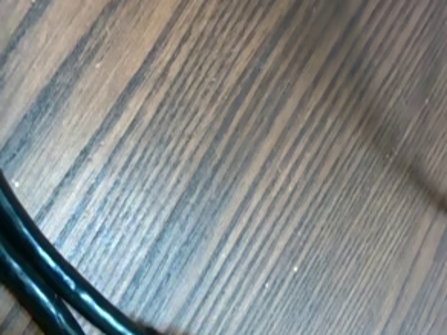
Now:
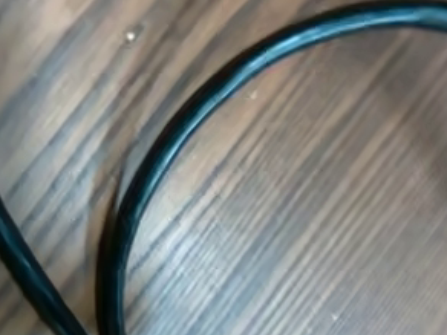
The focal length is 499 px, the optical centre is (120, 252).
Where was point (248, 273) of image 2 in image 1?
[187, 219]
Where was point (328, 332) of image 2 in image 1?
[288, 286]
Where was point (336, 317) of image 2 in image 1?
[295, 268]
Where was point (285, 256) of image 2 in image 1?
[230, 196]
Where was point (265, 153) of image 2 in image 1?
[191, 63]
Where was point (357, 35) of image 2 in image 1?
out of view
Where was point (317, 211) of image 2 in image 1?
[263, 139]
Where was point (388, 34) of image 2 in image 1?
out of view
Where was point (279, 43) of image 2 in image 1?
out of view
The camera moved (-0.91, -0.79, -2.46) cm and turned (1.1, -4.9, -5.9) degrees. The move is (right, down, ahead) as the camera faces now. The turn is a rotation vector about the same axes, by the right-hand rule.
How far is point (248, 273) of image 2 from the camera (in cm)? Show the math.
Same point in image 1: (187, 219)
Lens distortion: small
Corrected for the turn = (187, 219) rotated by (-1.1, 4.9, 5.9) degrees = (234, 238)
Shift in y = 238 - 273 = -35 px
Pixels from centre = 238 - 252 = -14 px
Depth = (focal length * move down - pixels from centre * move ahead) / shift = (499 * (-0.79) - (-14) * (-2.46)) / (-35) = (-394.21 - 34.44) / (-35) = -428.65 / (-35) = 12.2 cm
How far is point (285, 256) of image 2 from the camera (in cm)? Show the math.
Same point in image 1: (230, 196)
Lens distortion: small
Corrected for the turn = (230, 196) rotated by (-1.1, 4.9, 5.9) degrees = (280, 219)
Shift in y = 219 - 256 = -37 px
Pixels from centre = 219 - 252 = -33 px
Depth = (focal length * move down - pixels from centre * move ahead) / shift = (499 * (-0.79) - (-33) * (-2.46)) / (-37) = (-394.21 - 81.18) / (-37) = -475.39 / (-37) = 12.8 cm
